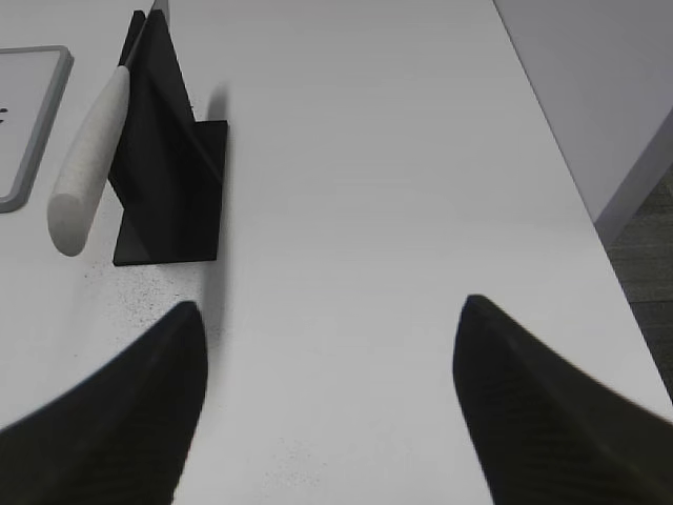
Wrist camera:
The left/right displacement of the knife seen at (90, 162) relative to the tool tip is 11.9 centimeters to the left.
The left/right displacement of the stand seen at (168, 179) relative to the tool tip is 11.6 centimeters to the left.
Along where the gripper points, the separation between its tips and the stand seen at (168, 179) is 26.6 centimeters.
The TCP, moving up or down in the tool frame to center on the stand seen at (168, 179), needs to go 4.8 centimeters down.
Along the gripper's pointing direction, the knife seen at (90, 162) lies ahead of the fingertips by 15.7 centimeters.
